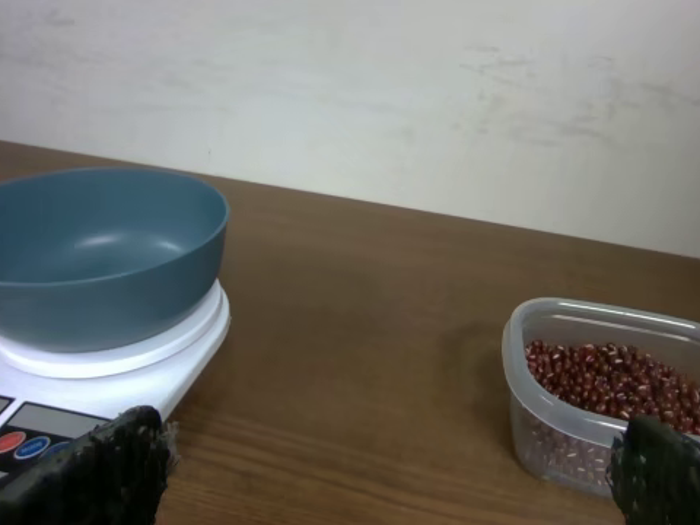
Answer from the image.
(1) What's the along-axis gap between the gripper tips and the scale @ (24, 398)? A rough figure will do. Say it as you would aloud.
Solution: One hundred forty-one millimetres.
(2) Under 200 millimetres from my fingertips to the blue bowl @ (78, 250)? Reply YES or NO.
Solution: NO.
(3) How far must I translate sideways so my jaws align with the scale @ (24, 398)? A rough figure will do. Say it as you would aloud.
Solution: Left by two hundred seventeen millimetres.
